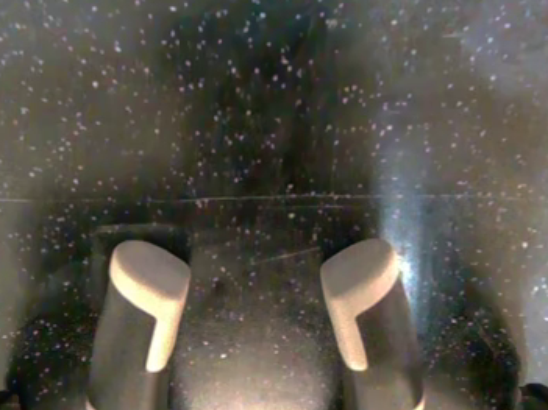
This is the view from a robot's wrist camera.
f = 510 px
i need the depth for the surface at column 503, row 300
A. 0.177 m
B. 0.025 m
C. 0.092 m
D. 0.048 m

C. 0.092 m

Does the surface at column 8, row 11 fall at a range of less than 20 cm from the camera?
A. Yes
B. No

A. Yes

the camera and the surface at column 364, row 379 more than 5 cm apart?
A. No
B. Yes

B. Yes

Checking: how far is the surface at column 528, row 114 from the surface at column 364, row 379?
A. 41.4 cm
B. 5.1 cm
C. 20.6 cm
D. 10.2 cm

B. 5.1 cm

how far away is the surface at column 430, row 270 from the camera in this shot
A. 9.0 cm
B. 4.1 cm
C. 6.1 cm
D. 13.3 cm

A. 9.0 cm

